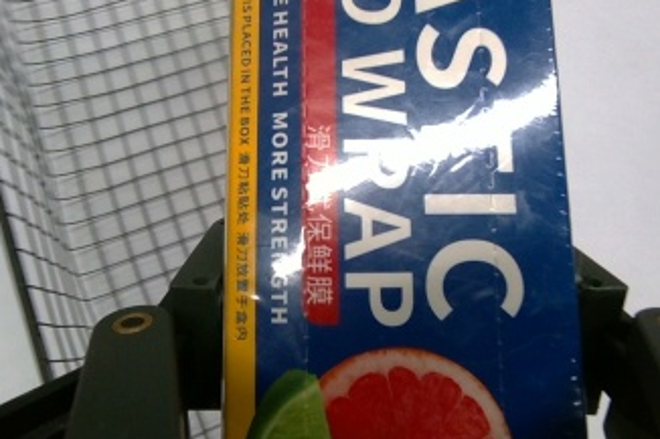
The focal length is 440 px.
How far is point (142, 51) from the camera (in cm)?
25.3
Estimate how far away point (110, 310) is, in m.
0.222
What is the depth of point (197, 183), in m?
0.240
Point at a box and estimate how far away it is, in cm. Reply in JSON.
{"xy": [403, 336], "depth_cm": 6.5}
